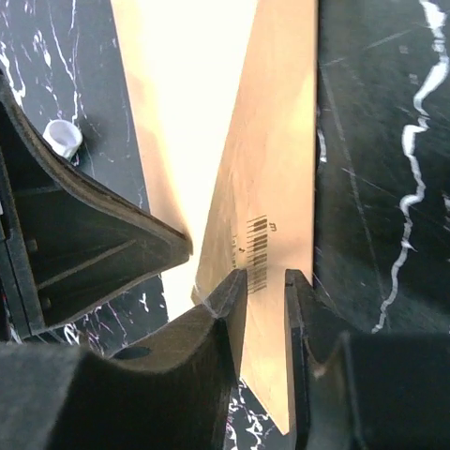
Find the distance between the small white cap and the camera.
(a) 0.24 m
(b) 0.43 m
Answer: a
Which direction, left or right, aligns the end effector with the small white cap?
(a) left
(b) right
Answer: a
